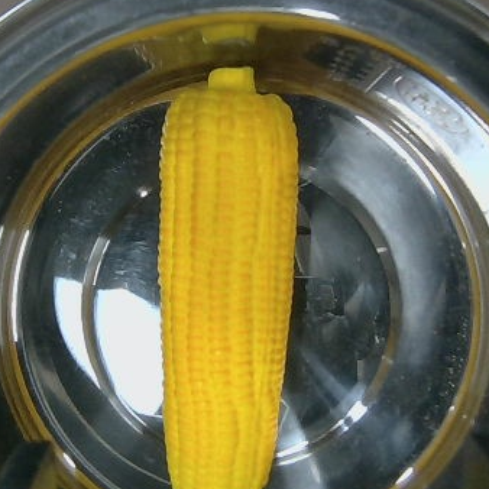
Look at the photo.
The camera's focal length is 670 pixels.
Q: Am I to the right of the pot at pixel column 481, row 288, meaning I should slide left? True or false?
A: False.
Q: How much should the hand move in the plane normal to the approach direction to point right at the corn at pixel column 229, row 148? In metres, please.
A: Left 0.005 metres, then up 0.072 metres.
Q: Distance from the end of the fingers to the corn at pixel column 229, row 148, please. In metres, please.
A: 0.102 metres.
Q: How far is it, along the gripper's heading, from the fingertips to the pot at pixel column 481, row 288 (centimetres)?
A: 8.4 centimetres.
